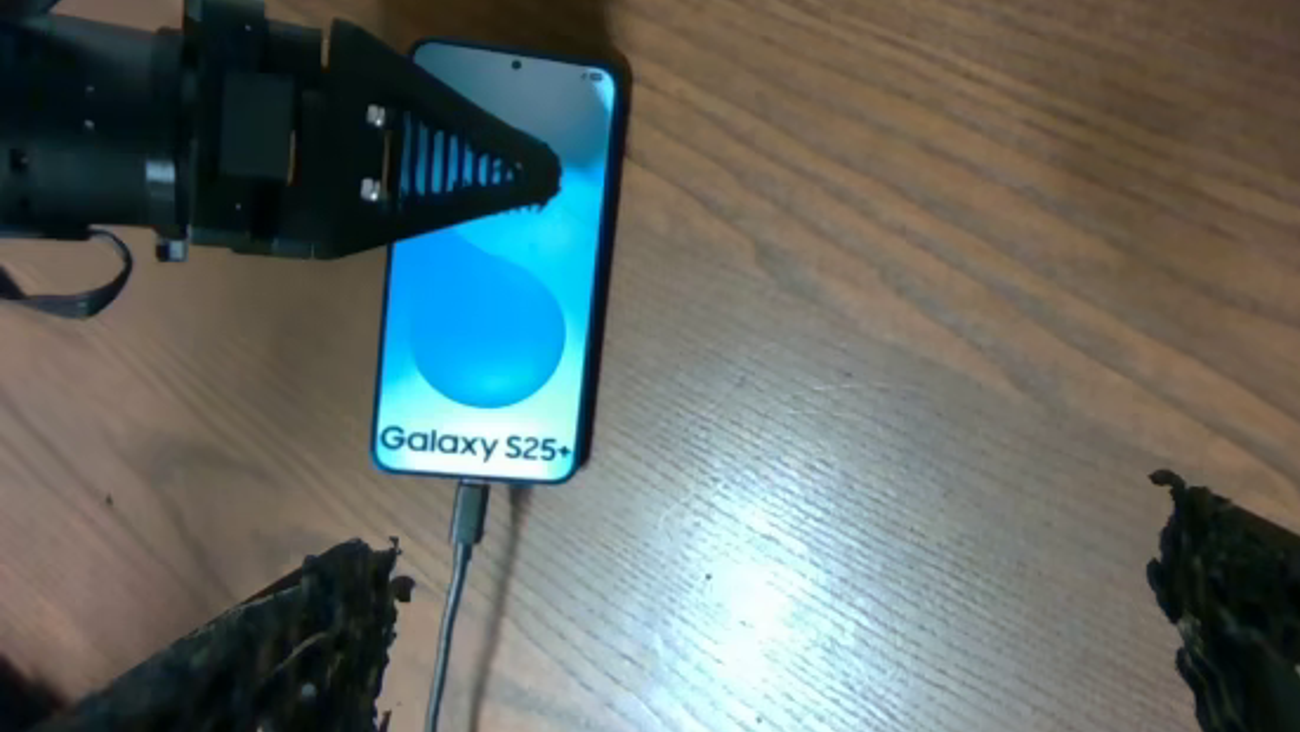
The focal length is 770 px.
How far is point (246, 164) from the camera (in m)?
0.199
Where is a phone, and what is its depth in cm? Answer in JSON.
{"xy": [496, 296], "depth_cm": 28.9}
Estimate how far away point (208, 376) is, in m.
0.368
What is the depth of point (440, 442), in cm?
29.3
